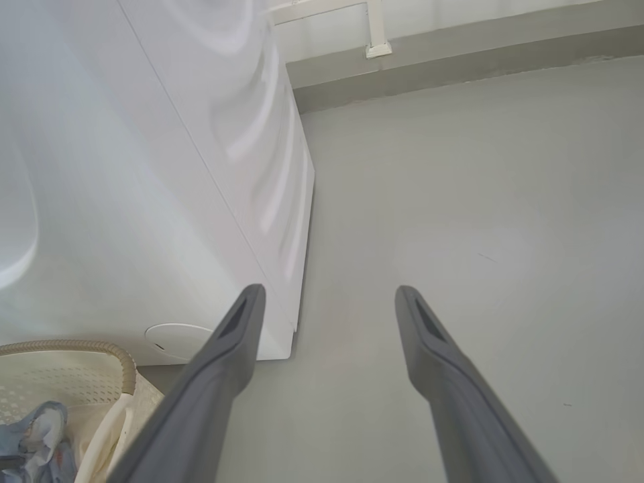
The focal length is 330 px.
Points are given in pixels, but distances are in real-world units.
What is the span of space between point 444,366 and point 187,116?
0.257 m

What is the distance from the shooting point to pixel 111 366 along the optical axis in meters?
0.371

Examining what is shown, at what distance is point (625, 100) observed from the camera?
0.712 m

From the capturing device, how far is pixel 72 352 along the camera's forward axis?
0.370 m

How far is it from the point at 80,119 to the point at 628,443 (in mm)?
535

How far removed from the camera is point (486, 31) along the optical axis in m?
0.960

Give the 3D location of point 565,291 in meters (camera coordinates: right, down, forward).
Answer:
(0.326, 0.067, 0.434)

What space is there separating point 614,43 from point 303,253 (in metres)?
0.960

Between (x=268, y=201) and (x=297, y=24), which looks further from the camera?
(x=297, y=24)

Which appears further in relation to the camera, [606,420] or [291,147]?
[291,147]

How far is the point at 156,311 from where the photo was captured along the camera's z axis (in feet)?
1.125

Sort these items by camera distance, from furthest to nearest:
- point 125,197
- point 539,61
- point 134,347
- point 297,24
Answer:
1. point 297,24
2. point 539,61
3. point 134,347
4. point 125,197

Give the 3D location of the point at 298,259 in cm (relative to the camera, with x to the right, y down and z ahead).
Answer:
(-3.9, 2.8, 52.0)

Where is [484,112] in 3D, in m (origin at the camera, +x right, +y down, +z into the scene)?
(0.382, -0.304, 0.799)

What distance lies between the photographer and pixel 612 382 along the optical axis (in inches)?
13.59

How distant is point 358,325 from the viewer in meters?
0.469

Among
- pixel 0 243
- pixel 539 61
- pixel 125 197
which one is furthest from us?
pixel 539 61

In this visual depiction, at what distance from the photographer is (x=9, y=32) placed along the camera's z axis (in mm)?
166

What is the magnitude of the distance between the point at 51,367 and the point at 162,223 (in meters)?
0.314

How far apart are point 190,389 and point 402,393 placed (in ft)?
1.242

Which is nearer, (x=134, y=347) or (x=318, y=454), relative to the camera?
(x=318, y=454)

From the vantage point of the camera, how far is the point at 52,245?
276mm

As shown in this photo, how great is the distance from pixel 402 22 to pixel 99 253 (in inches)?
43.62
